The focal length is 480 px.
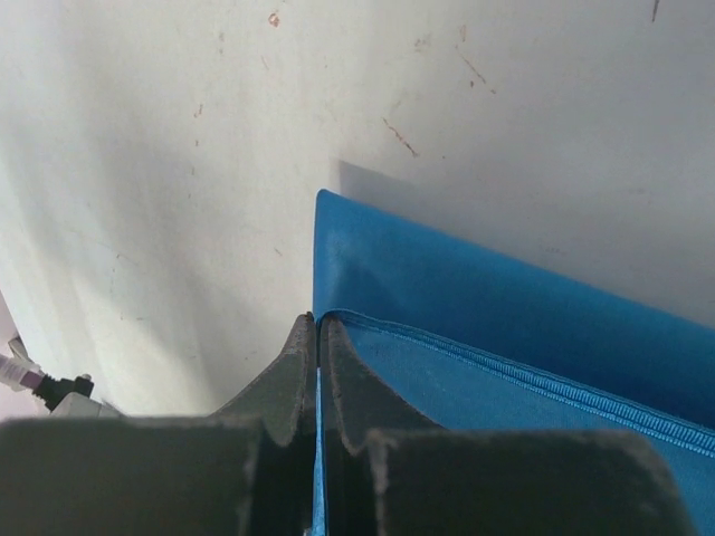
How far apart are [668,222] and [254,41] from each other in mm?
133

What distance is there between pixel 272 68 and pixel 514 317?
0.365 feet

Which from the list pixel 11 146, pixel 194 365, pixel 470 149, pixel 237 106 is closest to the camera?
pixel 470 149

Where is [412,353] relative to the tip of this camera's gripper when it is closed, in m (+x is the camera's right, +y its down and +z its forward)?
(0.029, 0.010, 0.004)

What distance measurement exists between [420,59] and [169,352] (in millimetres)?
263

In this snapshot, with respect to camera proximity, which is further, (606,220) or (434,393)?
(434,393)

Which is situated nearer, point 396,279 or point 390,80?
point 390,80

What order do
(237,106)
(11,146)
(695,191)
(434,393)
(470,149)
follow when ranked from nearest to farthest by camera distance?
1. (695,191)
2. (470,149)
3. (434,393)
4. (237,106)
5. (11,146)

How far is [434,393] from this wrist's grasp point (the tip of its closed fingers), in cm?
4.2

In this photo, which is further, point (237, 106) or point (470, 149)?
point (237, 106)

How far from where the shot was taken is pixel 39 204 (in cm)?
35.8

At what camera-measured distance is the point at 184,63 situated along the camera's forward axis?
186 mm

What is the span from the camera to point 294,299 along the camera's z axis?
8.14 inches

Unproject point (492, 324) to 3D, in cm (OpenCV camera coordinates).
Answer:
(3.9, 1.6, 14.3)

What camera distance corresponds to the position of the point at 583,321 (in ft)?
0.421

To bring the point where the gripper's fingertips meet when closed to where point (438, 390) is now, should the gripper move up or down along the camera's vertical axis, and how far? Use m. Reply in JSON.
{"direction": "down", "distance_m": 0.021}

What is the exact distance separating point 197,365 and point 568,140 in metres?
0.255

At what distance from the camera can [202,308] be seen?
0.262m

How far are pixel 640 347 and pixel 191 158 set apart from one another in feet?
0.594

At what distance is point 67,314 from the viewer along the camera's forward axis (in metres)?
0.435

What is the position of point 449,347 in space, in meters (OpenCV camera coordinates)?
(0.028, 0.024, 0.148)

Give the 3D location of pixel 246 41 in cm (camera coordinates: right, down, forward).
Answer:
(-3.8, -7.8, 16.2)

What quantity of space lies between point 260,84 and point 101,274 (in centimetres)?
24.0

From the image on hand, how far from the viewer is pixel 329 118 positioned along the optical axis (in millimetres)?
155

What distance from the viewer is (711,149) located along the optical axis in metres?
0.101

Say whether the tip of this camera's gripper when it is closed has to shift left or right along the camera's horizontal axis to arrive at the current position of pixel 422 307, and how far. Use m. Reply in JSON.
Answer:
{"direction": "right", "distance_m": 0.032}

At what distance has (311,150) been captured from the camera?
0.541 feet
